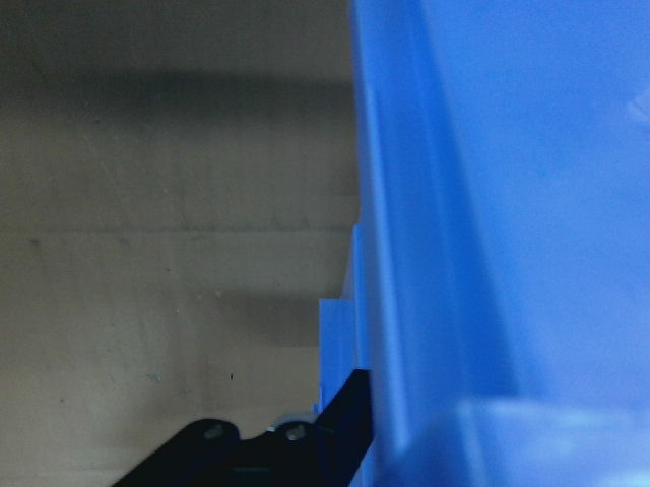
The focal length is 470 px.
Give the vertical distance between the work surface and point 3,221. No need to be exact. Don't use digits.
Zero centimetres.
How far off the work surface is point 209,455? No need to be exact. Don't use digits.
Twenty-two centimetres.
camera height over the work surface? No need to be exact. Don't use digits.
Twenty-nine centimetres.
